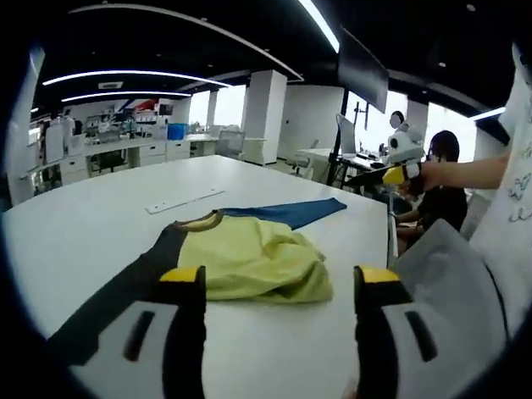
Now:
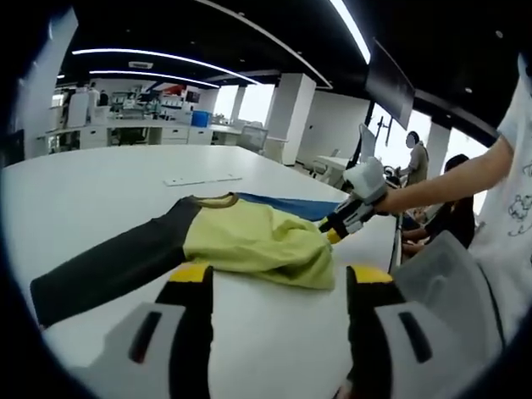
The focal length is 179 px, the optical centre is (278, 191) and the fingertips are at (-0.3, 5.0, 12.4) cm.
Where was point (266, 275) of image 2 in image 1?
[262, 297]
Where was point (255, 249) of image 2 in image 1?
[248, 274]
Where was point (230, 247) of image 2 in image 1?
[223, 276]
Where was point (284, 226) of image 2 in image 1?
[273, 241]
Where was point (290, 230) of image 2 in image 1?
[280, 245]
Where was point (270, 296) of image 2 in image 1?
[268, 318]
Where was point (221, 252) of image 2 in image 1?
[214, 281]
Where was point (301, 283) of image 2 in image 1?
[298, 299]
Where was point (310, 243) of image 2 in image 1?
[302, 259]
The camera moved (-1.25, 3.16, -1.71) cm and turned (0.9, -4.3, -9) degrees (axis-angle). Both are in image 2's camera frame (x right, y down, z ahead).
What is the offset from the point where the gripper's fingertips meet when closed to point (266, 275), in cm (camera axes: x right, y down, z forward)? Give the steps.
Same point in image 1: (262, 297)
Lens distortion: too large to triangulate
Depth ≈ 25.6 cm
Right of the camera ≈ -1.8 cm
Down from the camera ≈ 13.0 cm
From the fingertips = (right, down, depth) − fingertips = (-1.8, 13.0, 25.6) − (-0.3, 5.0, 12.4) = (-1.5, 8.0, 13.2) cm
Between the fingers? no
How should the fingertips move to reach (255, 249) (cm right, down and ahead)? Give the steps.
Same point in image 1: (248, 274)
Lens distortion: too large to triangulate
Depth ≈ 26.9 cm
Right of the camera ≈ -3.6 cm
Down from the camera ≈ 9.1 cm
From the fingertips = (right, down, depth) − fingertips = (-3.6, 9.1, 26.9) − (-0.3, 5.0, 12.4) = (-3.3, 4.1, 14.5) cm
Between the fingers? no
